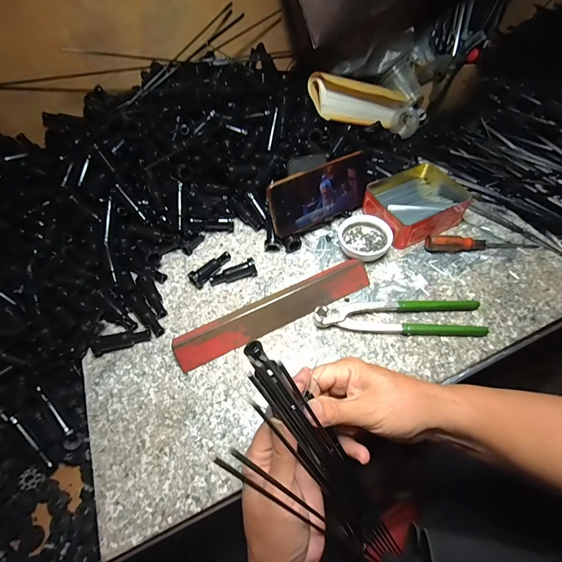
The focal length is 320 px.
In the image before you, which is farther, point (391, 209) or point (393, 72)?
point (393, 72)

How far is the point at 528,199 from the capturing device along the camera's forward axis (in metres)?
0.479

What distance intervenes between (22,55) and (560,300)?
80.6 centimetres

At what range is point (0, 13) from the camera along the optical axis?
426 mm

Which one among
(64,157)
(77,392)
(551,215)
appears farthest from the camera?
(64,157)

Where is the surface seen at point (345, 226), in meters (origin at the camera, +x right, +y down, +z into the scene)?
(0.095, -0.080, 0.475)

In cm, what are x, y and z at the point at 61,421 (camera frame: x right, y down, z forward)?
(-23.9, 15.3, 35.1)

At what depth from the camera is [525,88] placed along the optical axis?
0.521m

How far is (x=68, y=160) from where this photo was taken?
0.513 m

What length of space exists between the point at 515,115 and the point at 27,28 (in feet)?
2.397

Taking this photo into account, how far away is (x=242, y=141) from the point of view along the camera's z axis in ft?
1.638

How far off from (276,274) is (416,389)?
9.69 inches

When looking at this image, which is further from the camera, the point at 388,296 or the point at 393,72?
the point at 393,72

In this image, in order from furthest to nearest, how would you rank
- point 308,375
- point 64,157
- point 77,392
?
point 64,157
point 77,392
point 308,375

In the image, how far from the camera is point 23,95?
498 millimetres

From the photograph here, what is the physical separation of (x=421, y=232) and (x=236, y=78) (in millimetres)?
375

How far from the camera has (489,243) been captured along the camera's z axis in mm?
464

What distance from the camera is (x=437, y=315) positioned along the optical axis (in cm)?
40.4

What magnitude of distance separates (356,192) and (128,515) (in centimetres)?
48.4

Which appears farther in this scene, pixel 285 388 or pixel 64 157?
pixel 64 157

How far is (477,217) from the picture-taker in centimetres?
49.5

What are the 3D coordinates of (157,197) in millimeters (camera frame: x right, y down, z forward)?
(-186, -126, 485)

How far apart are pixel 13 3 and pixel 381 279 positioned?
0.610 meters
